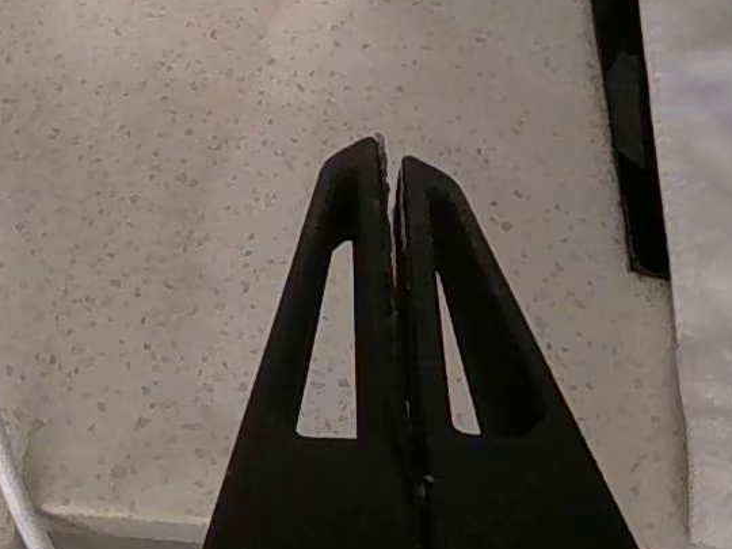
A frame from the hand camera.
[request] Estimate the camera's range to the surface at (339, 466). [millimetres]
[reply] 84 mm.
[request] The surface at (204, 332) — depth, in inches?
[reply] 12.0 in.
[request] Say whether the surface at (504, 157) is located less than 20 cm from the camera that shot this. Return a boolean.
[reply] False
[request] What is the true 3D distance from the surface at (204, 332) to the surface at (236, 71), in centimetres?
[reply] 12.0 cm.
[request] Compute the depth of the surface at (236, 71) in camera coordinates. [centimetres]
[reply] 36.3 cm.
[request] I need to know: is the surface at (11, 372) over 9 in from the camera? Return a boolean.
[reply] True
